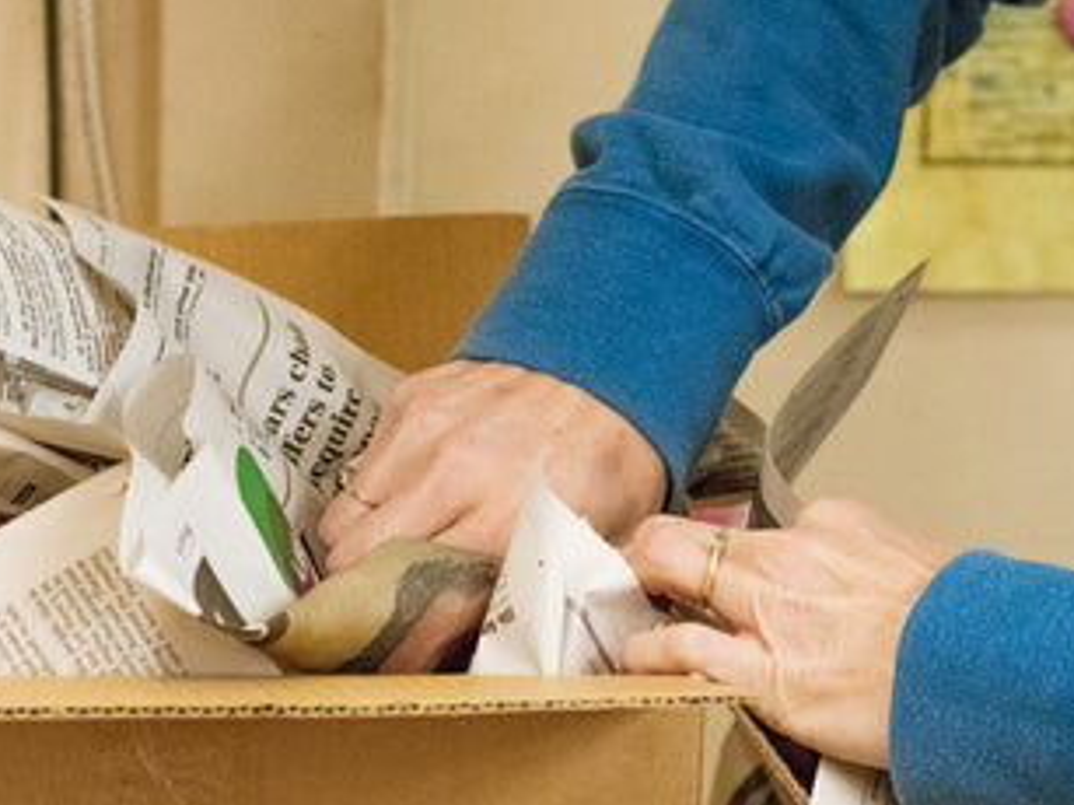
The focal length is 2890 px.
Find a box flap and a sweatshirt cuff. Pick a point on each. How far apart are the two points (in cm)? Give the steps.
Box flap: pixel (152, 698), depth ~ 89.9 cm
Sweatshirt cuff: pixel (631, 316), depth ~ 113.1 cm
Gap in the image plane ~ 22.1 cm
Depth gap = 113.1 - 89.9 = 23.2 cm
Total distance = sqrt(gap in the image plane**2 + depth gap**2) = sqrt(22.1**2 + 23.2**2) = 32.0 cm
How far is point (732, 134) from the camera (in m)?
1.179
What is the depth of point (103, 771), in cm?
96.3
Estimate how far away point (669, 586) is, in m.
1.032
